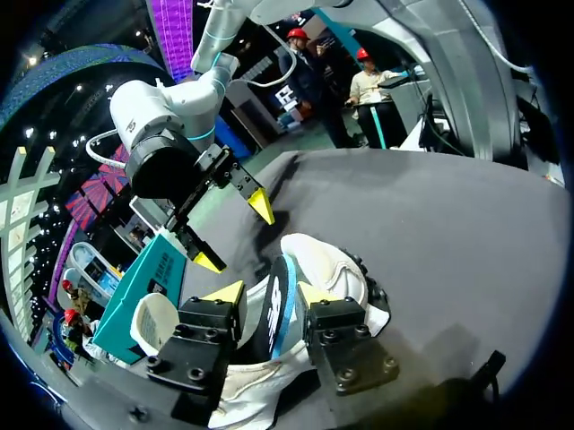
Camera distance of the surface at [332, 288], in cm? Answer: 11.2 cm
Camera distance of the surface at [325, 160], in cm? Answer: 50.6 cm
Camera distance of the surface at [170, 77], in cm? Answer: 386.8 cm
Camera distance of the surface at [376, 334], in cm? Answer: 13.3 cm
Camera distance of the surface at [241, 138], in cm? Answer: 561.6 cm
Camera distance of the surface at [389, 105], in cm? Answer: 133.5 cm
